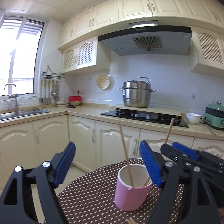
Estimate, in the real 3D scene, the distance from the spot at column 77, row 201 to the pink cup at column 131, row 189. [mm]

The spot at column 77, row 201 and the pink cup at column 131, row 189 are 163 mm apart.

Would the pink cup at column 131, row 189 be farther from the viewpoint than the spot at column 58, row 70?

No.

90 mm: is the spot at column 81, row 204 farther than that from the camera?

Yes.

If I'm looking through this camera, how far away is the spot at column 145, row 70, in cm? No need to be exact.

The range from the camera to the spot at column 145, row 70 is 116 cm.

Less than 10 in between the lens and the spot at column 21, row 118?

No.

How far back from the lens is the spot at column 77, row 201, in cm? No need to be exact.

Seen from the camera, the spot at column 77, row 201 lies at a depth of 19 cm.

